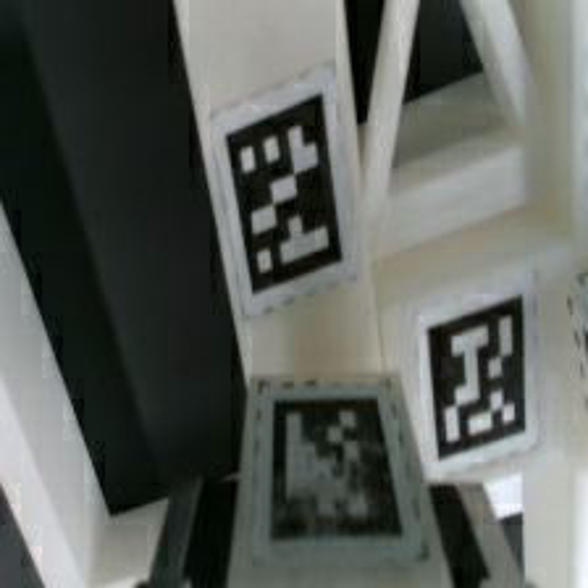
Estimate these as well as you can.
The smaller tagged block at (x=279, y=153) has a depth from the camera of 8.2 centimeters.
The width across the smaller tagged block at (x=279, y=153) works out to 2.5 centimeters.
